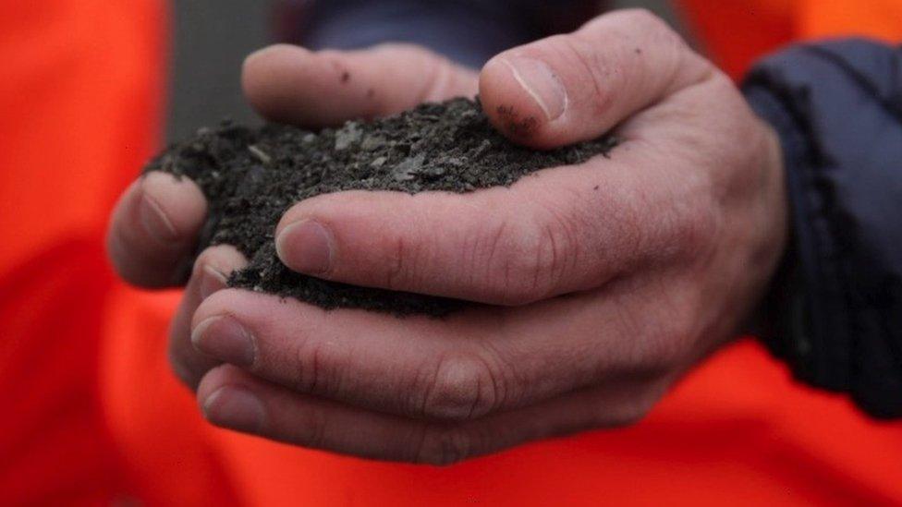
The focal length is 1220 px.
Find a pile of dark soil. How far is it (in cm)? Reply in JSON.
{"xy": [345, 165], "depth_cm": 28.3}
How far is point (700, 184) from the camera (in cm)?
30.0
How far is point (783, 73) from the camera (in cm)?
35.6
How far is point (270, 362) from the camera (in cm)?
25.8
